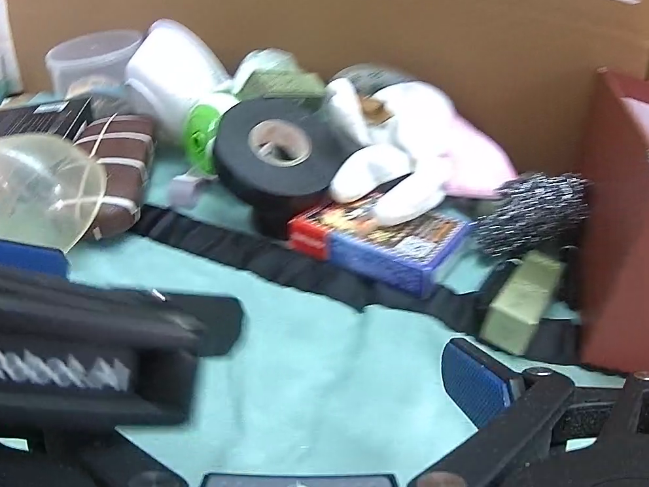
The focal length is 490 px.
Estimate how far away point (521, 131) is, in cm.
33.9
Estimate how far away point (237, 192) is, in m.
0.277
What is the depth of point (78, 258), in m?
0.274
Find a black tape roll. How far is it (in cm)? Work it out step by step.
Location: (278, 155)
Opposite edges: (228, 109), (319, 203)
Span in pixels = sqrt((319 - 228)^2 + (203 - 109)^2) = 131 px
Actual span ≈ 8.1 cm
Distance from the camera = focal length * actual span / span in pixels = 490 * 8.1 / 131 = 30.3 cm
